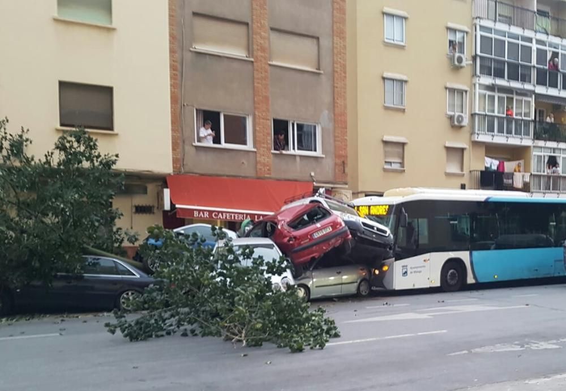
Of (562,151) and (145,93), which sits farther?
(562,151)

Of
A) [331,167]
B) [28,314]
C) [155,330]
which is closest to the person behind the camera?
[155,330]

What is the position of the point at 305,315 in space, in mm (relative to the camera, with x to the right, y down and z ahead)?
(367, 1924, 9102)

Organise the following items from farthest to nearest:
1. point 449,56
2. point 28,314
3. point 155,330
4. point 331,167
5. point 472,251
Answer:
point 449,56, point 331,167, point 472,251, point 28,314, point 155,330

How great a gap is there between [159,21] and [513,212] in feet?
44.2

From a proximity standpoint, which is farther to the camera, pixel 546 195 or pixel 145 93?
pixel 546 195

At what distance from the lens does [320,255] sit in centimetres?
1407

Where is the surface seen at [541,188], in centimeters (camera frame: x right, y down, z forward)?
(1400, -35, 3077)

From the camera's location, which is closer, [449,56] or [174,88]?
[174,88]

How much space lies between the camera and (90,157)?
549 inches

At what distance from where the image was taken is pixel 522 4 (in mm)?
31750

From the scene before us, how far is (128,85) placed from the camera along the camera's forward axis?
738 inches

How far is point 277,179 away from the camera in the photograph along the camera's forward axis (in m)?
22.1

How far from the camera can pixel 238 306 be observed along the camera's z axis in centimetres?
849

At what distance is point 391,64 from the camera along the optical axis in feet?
86.0

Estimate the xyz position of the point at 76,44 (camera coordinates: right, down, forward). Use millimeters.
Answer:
(-6510, -4759, 17953)

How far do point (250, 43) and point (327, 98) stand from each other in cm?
406

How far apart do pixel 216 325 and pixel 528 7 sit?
97.5 feet

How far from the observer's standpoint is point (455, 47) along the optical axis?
28062 millimetres

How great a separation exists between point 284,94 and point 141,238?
7.98m

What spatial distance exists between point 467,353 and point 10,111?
14.6m

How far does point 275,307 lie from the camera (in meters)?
8.90

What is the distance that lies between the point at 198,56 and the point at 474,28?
15.6 meters
